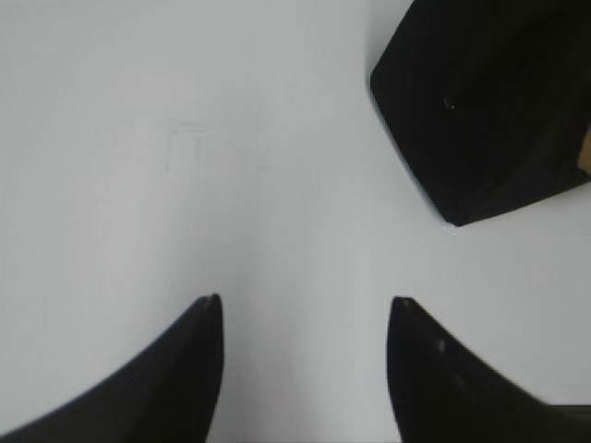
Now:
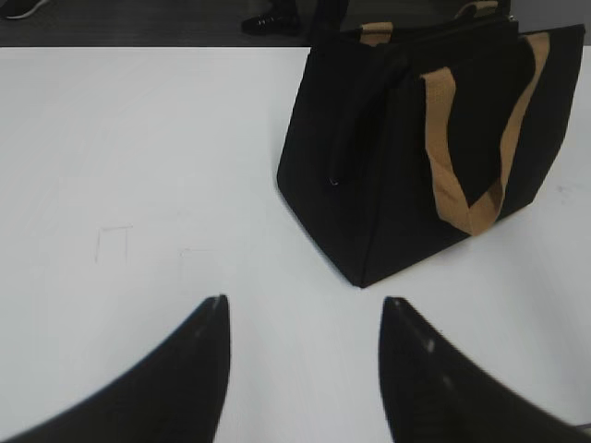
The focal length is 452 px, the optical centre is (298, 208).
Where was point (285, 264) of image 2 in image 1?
[372, 190]
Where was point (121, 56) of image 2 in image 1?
out of view
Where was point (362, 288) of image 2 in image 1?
[457, 226]
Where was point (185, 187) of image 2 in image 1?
[261, 81]
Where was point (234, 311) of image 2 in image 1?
[313, 240]
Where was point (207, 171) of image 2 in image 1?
[286, 59]
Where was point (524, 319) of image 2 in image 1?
out of view
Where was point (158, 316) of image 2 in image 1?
[234, 237]
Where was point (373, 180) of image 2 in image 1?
[511, 126]
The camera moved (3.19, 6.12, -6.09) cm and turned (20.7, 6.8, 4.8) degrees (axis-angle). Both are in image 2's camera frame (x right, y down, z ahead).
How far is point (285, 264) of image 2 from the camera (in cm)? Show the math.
Match in image 1: (372, 190)
Lens distortion: small
Without the rotation = (372, 190) rotated by (-20.7, -6.8, -4.8) degrees = (325, 353)
Parallax in y = 353 - 264 = 89 px
Pixels from centre = 353 - 208 = 145 px
Depth = (focal length * move down - pixels from centre * move ahead) / parallax = (452 * 6.12 - 145 * (-6.09)) / 89 = (2766.24 - (-883.05)) / 89 = 3649.29 / 89 = 41.0 cm
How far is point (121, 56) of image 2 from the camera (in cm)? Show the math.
Match in image 1: out of view, so can't triangulate
Depth ~ 61.0 cm
